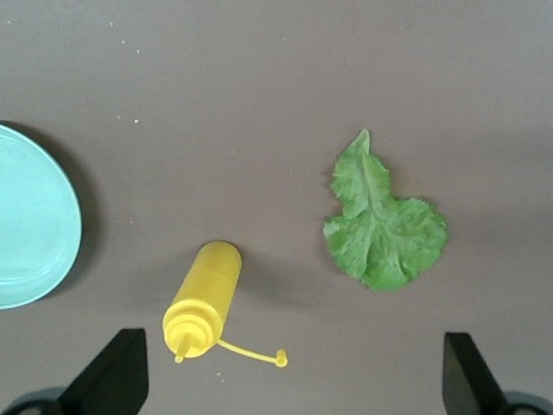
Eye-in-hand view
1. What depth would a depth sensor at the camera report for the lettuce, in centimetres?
Roughly 52.3 centimeters
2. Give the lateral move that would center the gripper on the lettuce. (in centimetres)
6.3 centimeters right
